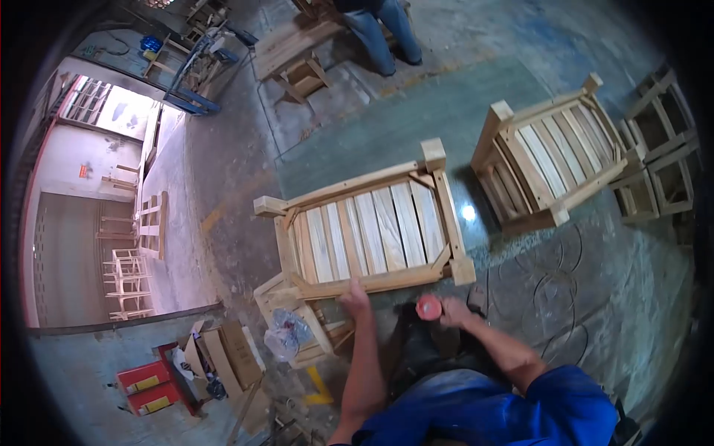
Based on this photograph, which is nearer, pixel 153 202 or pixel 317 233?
pixel 317 233

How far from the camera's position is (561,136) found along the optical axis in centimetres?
41.7

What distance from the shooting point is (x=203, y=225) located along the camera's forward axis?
1.871m

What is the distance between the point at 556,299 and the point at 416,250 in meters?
1.216

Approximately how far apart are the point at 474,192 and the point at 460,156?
159 mm

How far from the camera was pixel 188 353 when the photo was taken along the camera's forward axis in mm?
1082

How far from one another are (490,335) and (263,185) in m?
1.759

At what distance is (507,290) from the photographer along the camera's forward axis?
1077 millimetres

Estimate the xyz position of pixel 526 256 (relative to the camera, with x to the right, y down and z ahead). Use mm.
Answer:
(948, 152, 1061)

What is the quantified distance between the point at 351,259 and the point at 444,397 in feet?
1.342

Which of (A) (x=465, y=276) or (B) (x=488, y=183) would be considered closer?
(A) (x=465, y=276)

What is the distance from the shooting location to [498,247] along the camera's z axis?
76.1 centimetres

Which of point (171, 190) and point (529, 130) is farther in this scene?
point (171, 190)

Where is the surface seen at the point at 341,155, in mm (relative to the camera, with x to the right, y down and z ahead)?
(-89, -336, 982)

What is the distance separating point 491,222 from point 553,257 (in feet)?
2.355

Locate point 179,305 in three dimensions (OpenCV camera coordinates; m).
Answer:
(-2.172, 0.898, 1.972)

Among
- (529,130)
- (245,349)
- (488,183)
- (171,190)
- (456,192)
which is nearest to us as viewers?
(529,130)

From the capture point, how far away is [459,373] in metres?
0.366

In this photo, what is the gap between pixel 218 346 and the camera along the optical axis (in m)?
1.214

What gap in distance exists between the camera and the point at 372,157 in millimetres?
938

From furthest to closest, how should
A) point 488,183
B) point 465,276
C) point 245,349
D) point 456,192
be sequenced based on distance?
point 245,349 → point 456,192 → point 488,183 → point 465,276

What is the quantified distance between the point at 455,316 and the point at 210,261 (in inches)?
82.70

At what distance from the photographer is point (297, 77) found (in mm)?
1472
